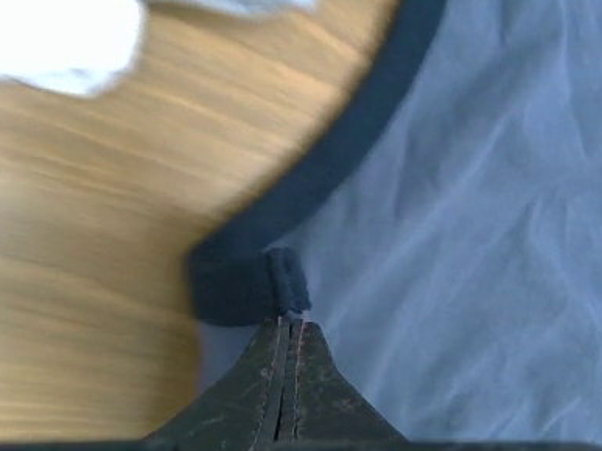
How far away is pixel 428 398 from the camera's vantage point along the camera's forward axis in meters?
0.23

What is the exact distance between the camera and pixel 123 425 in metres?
0.19

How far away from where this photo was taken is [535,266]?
0.793ft

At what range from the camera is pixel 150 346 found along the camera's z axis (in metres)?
0.19

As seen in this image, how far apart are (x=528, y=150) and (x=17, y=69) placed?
175 millimetres

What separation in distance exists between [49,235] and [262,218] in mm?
64

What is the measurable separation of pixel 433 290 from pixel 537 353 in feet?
0.19

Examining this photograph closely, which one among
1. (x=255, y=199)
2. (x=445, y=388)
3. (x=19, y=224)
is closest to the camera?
(x=19, y=224)

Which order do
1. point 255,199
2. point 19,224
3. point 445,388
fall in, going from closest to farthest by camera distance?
point 19,224
point 255,199
point 445,388

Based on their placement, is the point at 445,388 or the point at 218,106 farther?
the point at 445,388

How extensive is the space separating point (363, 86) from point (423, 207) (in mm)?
49

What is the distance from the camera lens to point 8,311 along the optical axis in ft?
0.58

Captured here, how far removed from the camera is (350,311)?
0.713 ft

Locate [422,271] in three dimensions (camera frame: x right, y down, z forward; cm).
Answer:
(4.5, 1.7, 22.6)

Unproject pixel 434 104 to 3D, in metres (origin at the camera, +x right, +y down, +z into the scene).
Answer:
(0.047, -0.042, 0.217)

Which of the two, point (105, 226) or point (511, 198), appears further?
point (511, 198)

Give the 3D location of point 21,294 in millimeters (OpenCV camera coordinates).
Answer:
(-81, 20, 177)

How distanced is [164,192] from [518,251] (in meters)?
0.14

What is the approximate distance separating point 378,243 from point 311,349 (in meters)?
0.10

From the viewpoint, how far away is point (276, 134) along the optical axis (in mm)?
198

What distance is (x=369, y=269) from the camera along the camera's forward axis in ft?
0.71

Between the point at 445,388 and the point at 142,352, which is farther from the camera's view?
the point at 445,388

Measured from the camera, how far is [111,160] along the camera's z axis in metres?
0.18
